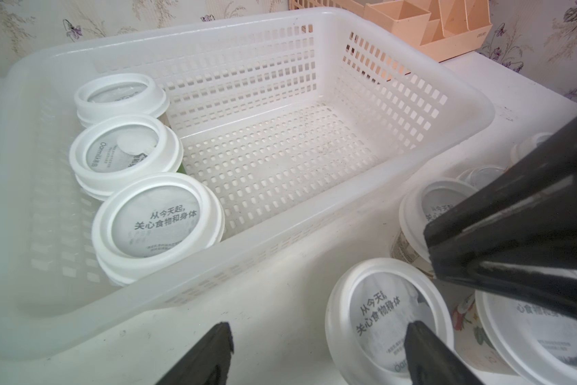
Given the gripper's current pointing direction, how far ahead of the fingertips is the cup lid at (384,295)? Answer: 34 millimetres.
Identify whether the cup lid at (384,295) is left or right of the gripper in the image. Answer: Right.
In the wrist camera, up or down from the end effector centerline, how far is the white basket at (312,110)? Answer: Up by 47 millimetres.
